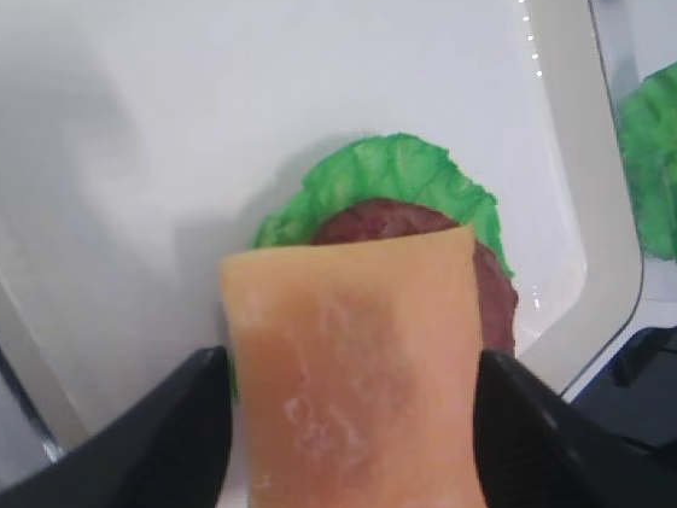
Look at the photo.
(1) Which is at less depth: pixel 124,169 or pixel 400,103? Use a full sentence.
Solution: Comparing how far pixel 124,169 and pixel 400,103 are from the camera, the nearer is pixel 124,169.
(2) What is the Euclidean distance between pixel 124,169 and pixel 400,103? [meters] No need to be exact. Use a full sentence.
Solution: The vector from pixel 124,169 to pixel 400,103 has a length of 0.11 metres.
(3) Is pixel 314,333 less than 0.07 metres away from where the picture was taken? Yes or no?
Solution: no
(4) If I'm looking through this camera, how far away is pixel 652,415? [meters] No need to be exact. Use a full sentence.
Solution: Pixel 652,415 sits 1.56 metres from the camera.
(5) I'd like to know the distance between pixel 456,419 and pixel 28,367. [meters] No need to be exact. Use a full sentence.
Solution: Measured in 3D, the distance from pixel 456,419 to pixel 28,367 is 0.11 metres.
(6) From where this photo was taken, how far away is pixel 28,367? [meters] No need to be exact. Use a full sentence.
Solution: In this image, the depth of pixel 28,367 is roughly 0.15 metres.
